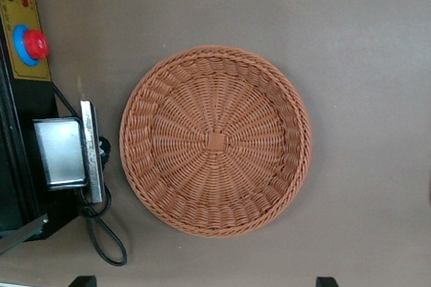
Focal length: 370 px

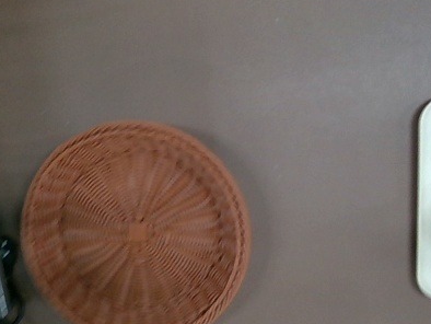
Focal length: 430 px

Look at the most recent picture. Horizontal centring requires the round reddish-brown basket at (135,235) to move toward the right.
